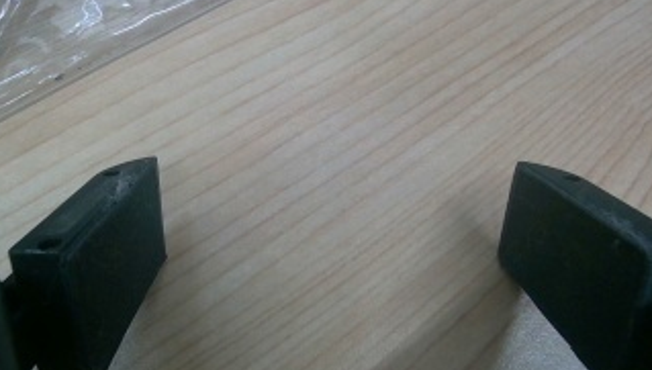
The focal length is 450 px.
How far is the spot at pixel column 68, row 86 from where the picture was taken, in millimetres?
119 millimetres
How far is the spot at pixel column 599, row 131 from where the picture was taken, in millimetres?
122 millimetres
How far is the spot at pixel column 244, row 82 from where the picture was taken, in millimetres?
122 millimetres
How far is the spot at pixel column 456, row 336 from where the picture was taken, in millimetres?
98 millimetres
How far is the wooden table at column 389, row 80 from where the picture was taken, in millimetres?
125 millimetres
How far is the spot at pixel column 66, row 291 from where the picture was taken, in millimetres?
58 millimetres
